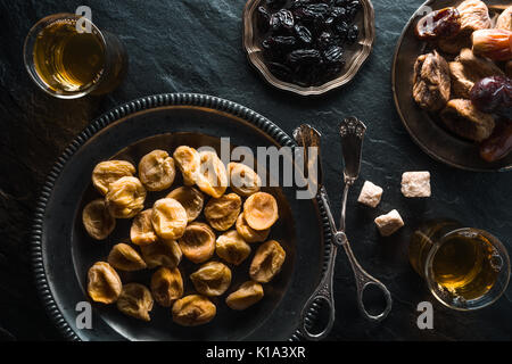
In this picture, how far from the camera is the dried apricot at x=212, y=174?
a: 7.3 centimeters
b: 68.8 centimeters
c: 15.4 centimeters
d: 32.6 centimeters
b: 68.8 centimeters
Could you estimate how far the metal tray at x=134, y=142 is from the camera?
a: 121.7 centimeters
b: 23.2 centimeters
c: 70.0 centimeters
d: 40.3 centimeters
c: 70.0 centimeters
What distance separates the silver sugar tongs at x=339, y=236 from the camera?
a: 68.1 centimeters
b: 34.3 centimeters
a: 68.1 centimeters
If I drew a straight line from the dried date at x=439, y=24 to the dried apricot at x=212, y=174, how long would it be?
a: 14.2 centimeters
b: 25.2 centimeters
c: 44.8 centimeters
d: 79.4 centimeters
b: 25.2 centimeters
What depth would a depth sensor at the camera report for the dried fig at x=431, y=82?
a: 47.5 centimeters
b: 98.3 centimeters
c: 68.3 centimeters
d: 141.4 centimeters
c: 68.3 centimeters
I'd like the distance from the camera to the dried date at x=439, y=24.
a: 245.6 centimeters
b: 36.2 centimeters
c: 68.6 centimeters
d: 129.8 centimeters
c: 68.6 centimeters
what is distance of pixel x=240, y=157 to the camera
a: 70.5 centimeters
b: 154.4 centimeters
a: 70.5 centimeters
